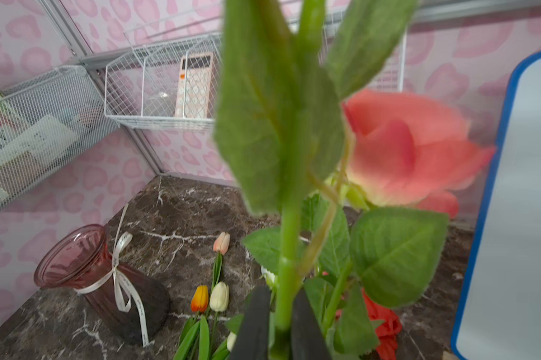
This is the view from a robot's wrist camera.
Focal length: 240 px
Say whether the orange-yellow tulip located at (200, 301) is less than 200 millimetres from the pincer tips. No.
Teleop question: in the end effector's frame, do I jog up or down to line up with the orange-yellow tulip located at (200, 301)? Down.
